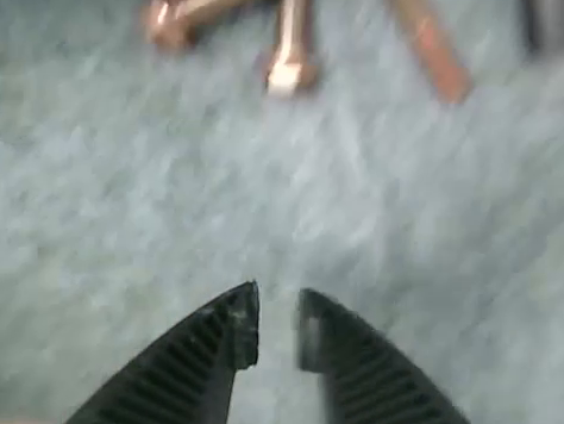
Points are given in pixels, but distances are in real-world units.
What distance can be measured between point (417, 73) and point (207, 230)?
0.09 m

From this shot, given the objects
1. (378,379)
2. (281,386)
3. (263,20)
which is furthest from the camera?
(281,386)

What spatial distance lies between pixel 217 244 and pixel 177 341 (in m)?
0.08

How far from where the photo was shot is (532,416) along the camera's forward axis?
8.14 inches

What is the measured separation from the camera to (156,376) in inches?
3.85

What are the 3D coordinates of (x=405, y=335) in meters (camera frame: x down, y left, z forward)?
(0.045, -0.045, 0.194)

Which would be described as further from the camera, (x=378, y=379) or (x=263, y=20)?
(x=263, y=20)

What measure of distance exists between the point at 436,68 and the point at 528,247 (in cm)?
7.3

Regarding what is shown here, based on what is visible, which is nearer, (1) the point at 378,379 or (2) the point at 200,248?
(1) the point at 378,379

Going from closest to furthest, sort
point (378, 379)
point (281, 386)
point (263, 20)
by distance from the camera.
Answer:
point (378, 379)
point (263, 20)
point (281, 386)

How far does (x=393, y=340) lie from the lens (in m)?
0.19

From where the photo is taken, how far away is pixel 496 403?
0.669 ft

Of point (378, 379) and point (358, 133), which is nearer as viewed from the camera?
point (378, 379)

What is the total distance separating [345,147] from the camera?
0.592 ft

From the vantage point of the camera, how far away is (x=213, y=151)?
0.578 feet

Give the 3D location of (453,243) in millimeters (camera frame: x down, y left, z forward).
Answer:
(11, -61, 188)

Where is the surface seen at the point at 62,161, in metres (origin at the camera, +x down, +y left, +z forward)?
(-0.016, 0.069, 0.173)

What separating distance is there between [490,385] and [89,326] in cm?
14.8

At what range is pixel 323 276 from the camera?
0.614 feet

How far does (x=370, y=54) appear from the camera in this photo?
175 mm

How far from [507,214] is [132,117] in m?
0.13

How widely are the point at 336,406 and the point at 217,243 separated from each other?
9.7cm

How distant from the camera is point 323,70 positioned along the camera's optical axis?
17.4 cm
